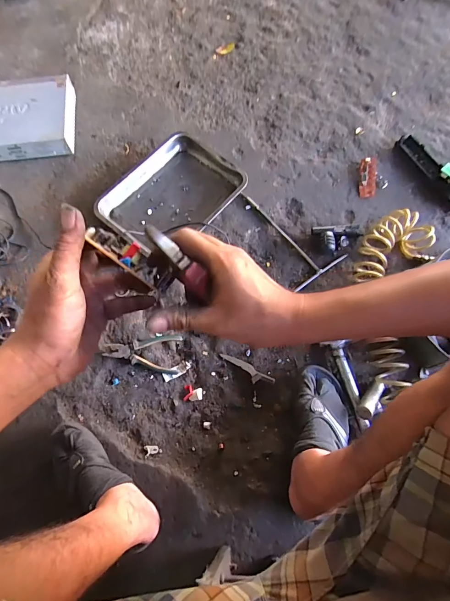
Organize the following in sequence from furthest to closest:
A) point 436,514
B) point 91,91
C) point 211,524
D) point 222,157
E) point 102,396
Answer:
1. point 91,91
2. point 222,157
3. point 102,396
4. point 211,524
5. point 436,514

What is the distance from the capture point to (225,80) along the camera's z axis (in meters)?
1.050

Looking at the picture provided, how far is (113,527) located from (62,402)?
314 mm

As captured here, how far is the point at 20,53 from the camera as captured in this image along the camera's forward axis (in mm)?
1093

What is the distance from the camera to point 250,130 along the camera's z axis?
0.983m

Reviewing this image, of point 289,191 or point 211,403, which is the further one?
point 289,191

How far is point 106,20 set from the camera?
1137 millimetres

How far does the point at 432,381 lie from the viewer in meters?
0.326

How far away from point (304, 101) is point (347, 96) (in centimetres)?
13.2

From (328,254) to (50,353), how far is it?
720 mm

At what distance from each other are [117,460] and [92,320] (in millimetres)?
474

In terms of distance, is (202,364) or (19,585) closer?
(19,585)

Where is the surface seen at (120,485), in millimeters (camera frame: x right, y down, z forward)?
(-189, 334, 602)

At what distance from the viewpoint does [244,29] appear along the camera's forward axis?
44.09 inches

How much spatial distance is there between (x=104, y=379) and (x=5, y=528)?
34.8 centimetres

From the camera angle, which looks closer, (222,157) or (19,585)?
(19,585)

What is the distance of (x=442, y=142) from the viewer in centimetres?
96.0

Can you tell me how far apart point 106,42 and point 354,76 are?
818 mm

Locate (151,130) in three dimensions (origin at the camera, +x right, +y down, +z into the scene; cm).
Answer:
(-21.7, -50.3, 98.7)

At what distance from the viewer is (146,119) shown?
997 millimetres

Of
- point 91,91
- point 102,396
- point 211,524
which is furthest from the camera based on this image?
point 91,91

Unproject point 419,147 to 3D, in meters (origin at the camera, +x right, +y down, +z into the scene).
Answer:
(0.549, -0.432, 0.937)

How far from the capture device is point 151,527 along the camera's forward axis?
60.1 cm
